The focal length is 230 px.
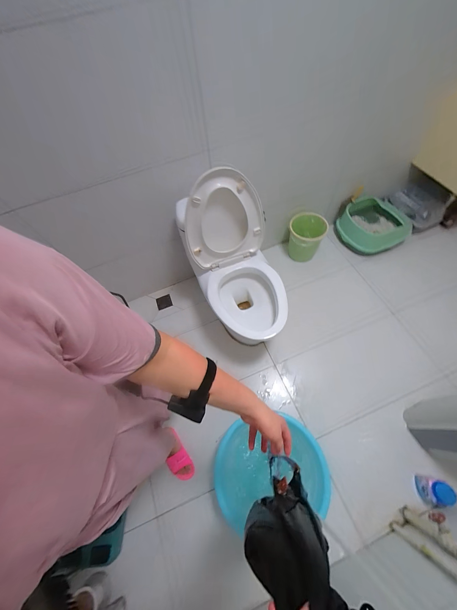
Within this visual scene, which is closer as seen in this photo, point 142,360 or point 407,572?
point 142,360

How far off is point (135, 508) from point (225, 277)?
44.48 inches

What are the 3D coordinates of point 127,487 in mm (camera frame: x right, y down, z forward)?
(-201, 362, 450)

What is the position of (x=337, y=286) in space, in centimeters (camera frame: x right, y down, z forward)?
(69.5, -11.5, 144.2)

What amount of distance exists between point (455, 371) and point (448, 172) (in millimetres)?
1107

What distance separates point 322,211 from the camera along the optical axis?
57.61 inches

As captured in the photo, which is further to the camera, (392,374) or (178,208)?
(392,374)

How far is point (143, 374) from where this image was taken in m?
0.345

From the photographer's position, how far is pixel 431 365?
3.842ft

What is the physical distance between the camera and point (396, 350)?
1216mm

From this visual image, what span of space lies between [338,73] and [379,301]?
1.131 metres

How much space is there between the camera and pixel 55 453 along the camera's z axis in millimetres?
229

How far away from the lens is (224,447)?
1054 mm

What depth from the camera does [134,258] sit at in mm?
1274

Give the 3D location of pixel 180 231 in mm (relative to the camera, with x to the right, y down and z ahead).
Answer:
(-218, -330, 1019)

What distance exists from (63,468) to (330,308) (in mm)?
1417

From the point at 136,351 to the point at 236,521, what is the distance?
0.979 metres

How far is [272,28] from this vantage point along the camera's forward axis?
63.7 centimetres

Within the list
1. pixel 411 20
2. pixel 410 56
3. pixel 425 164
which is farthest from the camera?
pixel 425 164

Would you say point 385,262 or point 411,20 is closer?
point 411,20

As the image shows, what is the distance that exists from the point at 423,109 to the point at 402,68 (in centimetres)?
26.3

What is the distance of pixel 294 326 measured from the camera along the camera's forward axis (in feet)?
4.591

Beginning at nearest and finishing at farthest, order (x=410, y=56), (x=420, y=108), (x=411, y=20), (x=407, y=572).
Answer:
1. (x=407, y=572)
2. (x=411, y=20)
3. (x=410, y=56)
4. (x=420, y=108)
